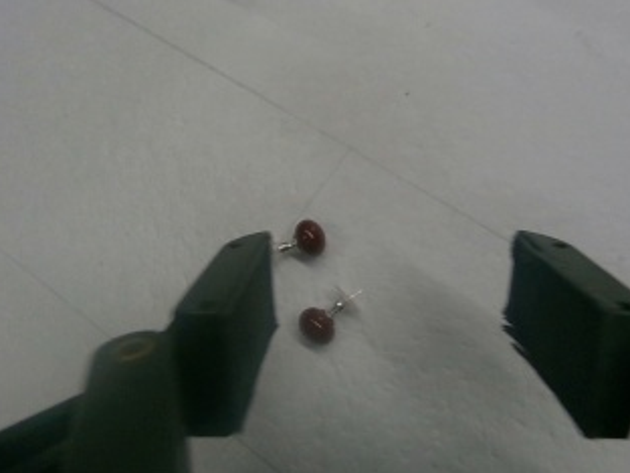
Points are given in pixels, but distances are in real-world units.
[INFO] line length the spot at 156,65 to the spot at 374,225: 10.1 centimetres
[INFO] the spot at 374,225 distance from viewpoint: 13.8 centimetres
[INFO] the spot at 307,195 depth (from camera): 14.3 centimetres
[INFO] distance from camera to the spot at 198,23: 17.0 centimetres
[INFO] the spot at 330,253 distance to camera: 13.6 centimetres
[INFO] line length the spot at 43,405 to the spot at 307,195: 9.8 centimetres
